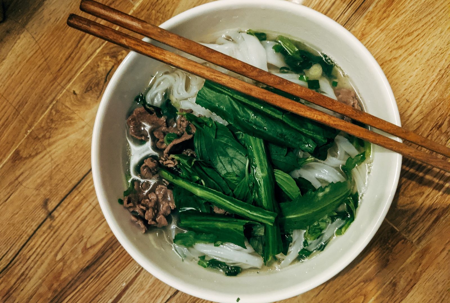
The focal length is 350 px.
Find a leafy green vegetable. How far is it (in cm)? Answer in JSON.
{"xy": [267, 111], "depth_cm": 21.2}
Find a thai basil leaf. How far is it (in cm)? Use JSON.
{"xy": [219, 147], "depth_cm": 21.7}
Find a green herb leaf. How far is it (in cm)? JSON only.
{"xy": [253, 117], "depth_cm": 21.1}
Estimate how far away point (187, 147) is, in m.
0.231
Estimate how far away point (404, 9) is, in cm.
23.5
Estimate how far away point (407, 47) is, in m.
0.236
